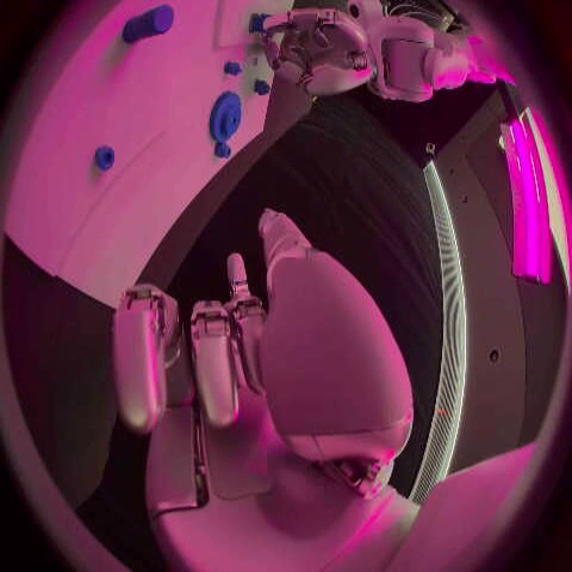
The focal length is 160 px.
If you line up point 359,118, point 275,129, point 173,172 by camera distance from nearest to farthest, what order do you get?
point 173,172 < point 275,129 < point 359,118

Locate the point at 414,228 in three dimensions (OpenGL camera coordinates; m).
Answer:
(1.087, 0.374, -1.016)

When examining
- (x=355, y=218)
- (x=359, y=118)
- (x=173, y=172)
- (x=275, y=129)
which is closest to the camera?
(x=173, y=172)

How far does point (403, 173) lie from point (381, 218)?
0.85m

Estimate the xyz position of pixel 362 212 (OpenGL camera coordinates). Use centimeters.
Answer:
(49.9, 35.4, -86.7)

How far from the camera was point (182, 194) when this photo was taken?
0.20 metres

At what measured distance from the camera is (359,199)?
88.7 cm

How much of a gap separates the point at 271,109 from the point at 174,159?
0.27m

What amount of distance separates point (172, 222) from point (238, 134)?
17.6cm

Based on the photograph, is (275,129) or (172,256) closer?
(172,256)

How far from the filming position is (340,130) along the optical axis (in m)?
1.06

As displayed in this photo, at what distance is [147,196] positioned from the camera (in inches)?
5.42

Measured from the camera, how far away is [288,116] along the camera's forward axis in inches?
16.14

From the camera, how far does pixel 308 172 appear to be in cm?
82.0

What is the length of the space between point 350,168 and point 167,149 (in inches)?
45.25

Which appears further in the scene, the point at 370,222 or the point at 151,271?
the point at 370,222

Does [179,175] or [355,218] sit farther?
[355,218]

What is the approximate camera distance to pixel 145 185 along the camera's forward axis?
0.13m

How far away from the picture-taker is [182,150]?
154 mm

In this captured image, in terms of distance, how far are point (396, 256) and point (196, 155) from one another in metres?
1.10

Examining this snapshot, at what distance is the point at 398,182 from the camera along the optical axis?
111.2cm

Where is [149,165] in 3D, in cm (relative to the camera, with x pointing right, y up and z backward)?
(-13.9, 10.3, -12.0)

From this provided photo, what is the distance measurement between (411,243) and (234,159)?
126.7cm
